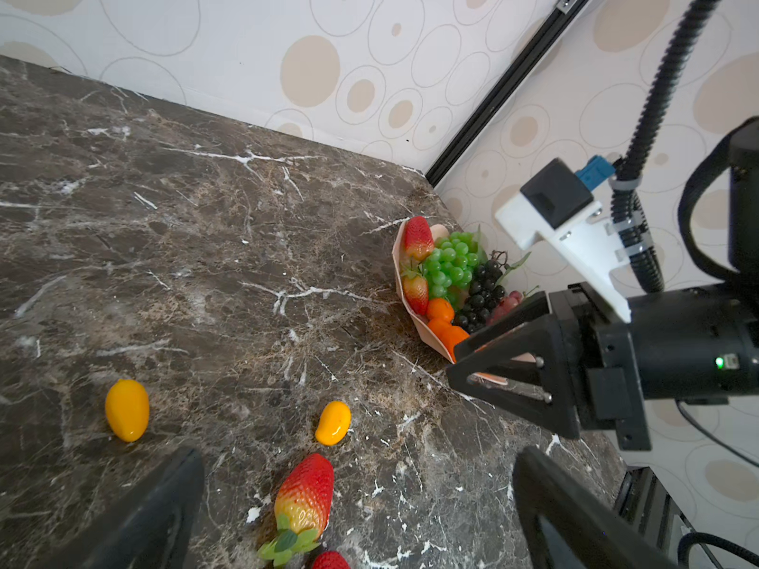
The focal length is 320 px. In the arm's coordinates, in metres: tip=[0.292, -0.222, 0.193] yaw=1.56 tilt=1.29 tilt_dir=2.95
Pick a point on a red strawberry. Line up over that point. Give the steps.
Red strawberry: pixel (305, 492)
Spot straight below the gripper: (206, 551)
Gap right in the picture ≈ 0.052 m
Gap up in the picture ≈ 0.031 m
Picture right, in the arm's axes = (cos(yaw), sin(yaw)) = (cos(1.56), sin(1.56)) = (0.011, 1.000)
Picture up, in the arm's axes = (-sin(yaw), cos(yaw)) = (-1.000, 0.011)
Move = gap right × picture right + gap up × picture up = 0.052 × (0.011, 1.000) + 0.031 × (-1.000, 0.011) = (-0.030, 0.052) m
New position = tip + move = (0.292, -0.222) + (-0.030, 0.052) = (0.262, -0.170) m
Distance to move = √((-0.030)² + 0.052²) = 0.060 m
Lined up already (within 0.02 m)? 0.060 ≥ 0.02, so no
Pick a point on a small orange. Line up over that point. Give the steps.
Small orange: pixel (438, 307)
Spot straight below the gripper: (206, 551)
Gap right in the picture ≈ 0.227 m
Gap up in the picture ≈ 0.262 m
Picture right, in the arm's axes = (cos(yaw), sin(yaw)) = (cos(1.56), sin(1.56)) = (0.011, 1.000)
Picture up, in the arm's axes = (-sin(yaw), cos(yaw)) = (-1.000, 0.011)
Move = gap right × picture right + gap up × picture up = 0.227 × (0.011, 1.000) + 0.262 × (-1.000, 0.011) = (-0.260, 0.230) m
New position = tip + move = (0.292, -0.222) + (-0.260, 0.230) = (0.032, 0.008) m
Distance to move = √((-0.260)² + 0.230²) = 0.347 m
Lined up already (within 0.02 m)? 0.347 ≥ 0.02, so no
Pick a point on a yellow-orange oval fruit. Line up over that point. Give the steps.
Yellow-orange oval fruit: pixel (128, 399)
Spot straight below the gripper: (206, 551)
Gap right in the picture ≈ -0.077 m
Gap up in the picture ≈ 0.069 m
Picture right, in the arm's axes = (cos(yaw), sin(yaw)) = (cos(1.56), sin(1.56)) = (0.011, 1.000)
Picture up, in the arm's axes = (-sin(yaw), cos(yaw)) = (-1.000, 0.011)
Move = gap right × picture right + gap up × picture up = -0.077 × (0.011, 1.000) + 0.069 × (-1.000, 0.011) = (-0.070, -0.076) m
New position = tip + move = (0.292, -0.222) + (-0.070, -0.076) = (0.222, -0.298) m
Distance to move = √((-0.070)² + (-0.076)²) = 0.103 m
Lined up already (within 0.02 m)? 0.103 ≥ 0.02, so no
